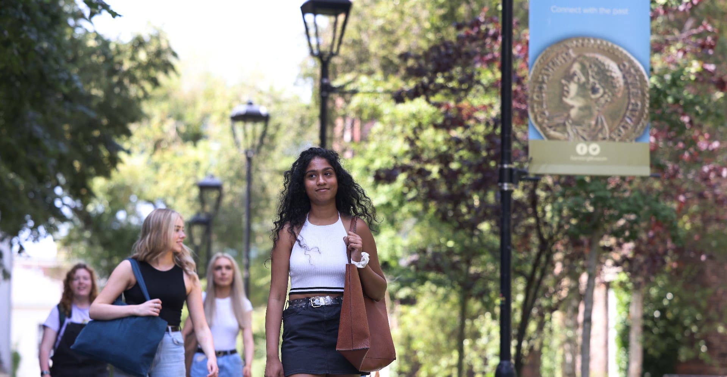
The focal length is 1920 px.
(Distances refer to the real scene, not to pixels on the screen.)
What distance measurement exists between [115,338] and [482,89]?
1881cm

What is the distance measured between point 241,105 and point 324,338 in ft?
80.1

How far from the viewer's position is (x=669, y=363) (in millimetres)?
45469

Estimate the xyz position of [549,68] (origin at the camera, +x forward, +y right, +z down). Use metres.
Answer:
(18.67, 1.81, -1.17)

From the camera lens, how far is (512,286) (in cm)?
3644

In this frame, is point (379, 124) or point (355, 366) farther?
point (379, 124)

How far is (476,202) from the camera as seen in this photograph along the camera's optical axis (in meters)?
31.8

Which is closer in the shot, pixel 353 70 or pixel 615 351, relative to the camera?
pixel 353 70

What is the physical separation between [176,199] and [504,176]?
5306cm

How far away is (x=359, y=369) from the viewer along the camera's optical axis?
351 inches

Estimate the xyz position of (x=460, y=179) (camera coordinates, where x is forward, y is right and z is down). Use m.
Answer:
(28.61, 1.44, -0.13)

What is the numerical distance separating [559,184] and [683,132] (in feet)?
9.52

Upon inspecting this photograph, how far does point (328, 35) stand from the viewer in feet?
125

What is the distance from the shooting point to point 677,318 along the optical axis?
43719 mm

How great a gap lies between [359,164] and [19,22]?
23.3 meters

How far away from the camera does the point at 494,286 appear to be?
33844mm

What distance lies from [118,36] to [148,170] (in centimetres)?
3652

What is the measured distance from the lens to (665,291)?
129 ft

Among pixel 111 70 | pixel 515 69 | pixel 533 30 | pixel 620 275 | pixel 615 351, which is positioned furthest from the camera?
pixel 615 351

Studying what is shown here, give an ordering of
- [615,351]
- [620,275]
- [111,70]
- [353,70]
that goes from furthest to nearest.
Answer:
[615,351] → [353,70] → [620,275] → [111,70]

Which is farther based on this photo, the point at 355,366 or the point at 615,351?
the point at 615,351

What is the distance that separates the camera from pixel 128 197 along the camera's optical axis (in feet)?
234

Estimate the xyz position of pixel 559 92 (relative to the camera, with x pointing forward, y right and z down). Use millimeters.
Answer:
(18672, 1901, -937)
